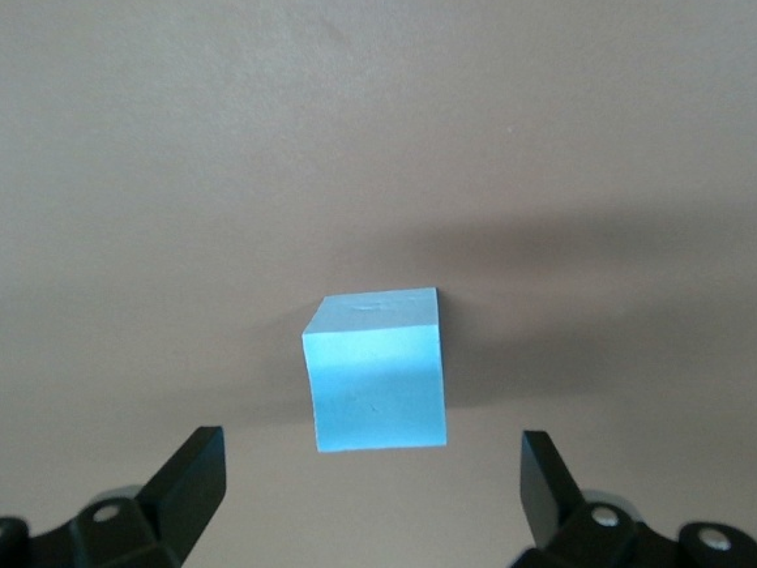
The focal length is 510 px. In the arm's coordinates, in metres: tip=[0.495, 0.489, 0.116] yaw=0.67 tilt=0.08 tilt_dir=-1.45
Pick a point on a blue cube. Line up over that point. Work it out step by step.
Blue cube: at (377, 370)
Going straight down, the gripper lands at: (390, 366)
Gap right in the picture ~ -0.006 m
Gap up in the picture ~ -0.001 m
Picture right, in the arm's axes = (cos(yaw), sin(yaw)) = (cos(0.67), sin(0.67)) = (0.784, 0.621)
Picture up, in the arm's axes = (-sin(yaw), cos(yaw)) = (-0.621, 0.784)
Move = gap right * picture right + gap up * picture up = -0.006 * (0.784, 0.621) + (-0.001) * (-0.621, 0.784) = (-0.004, -0.005) m
Goal = tip + move = (0.495, 0.489) + (-0.004, -0.005) = (0.491, 0.484) m
Distance to move = sqrt((-0.004)**2 + (-0.005)**2) = 0.006 m
Lined up to begin with (within 0.02 m)? 0.006 < 0.02, so yes
